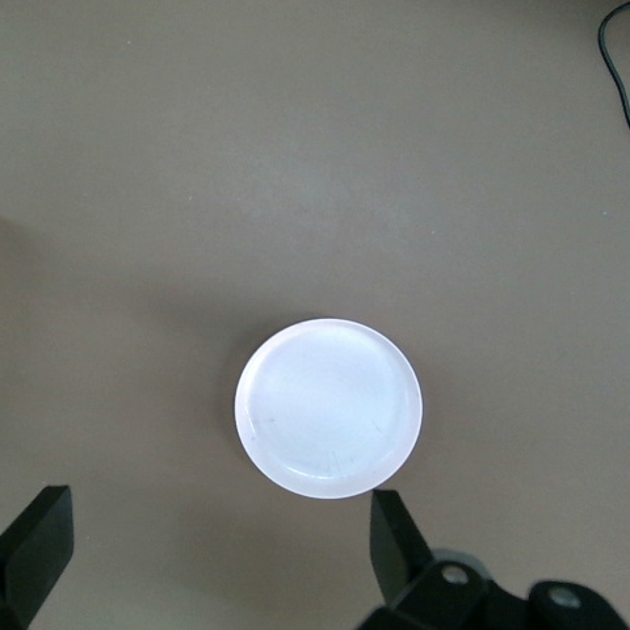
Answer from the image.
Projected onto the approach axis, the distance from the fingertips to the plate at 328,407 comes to 34.3 cm.
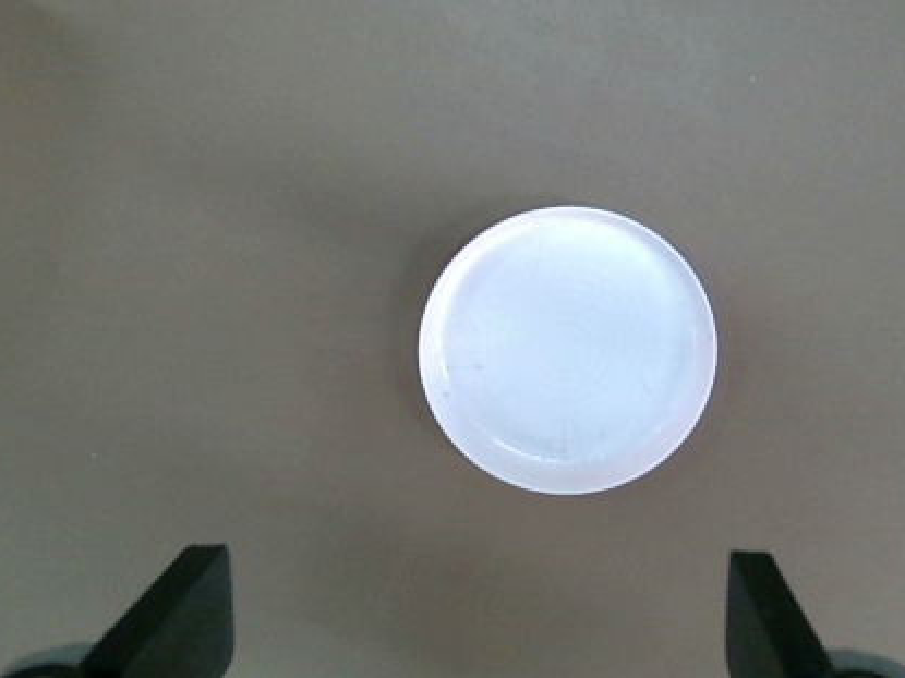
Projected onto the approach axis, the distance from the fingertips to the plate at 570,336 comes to 36.7 cm.
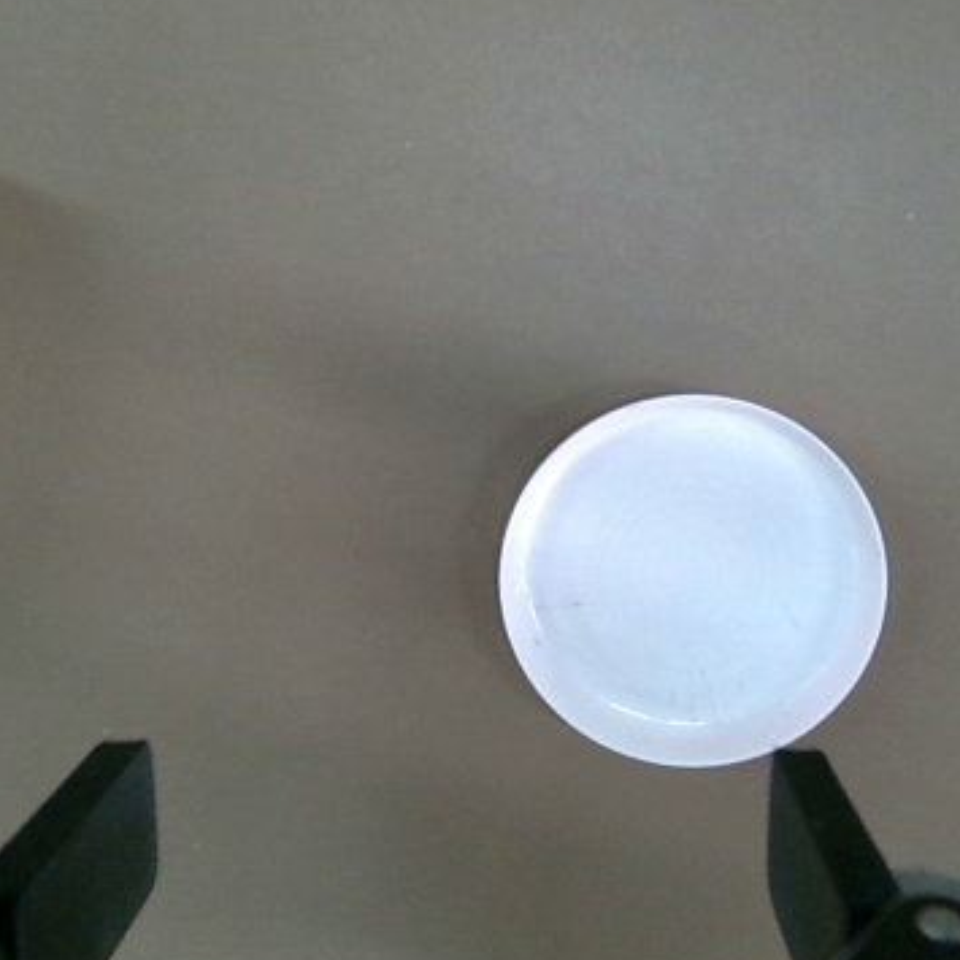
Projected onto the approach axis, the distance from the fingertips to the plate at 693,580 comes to 34.1 cm.
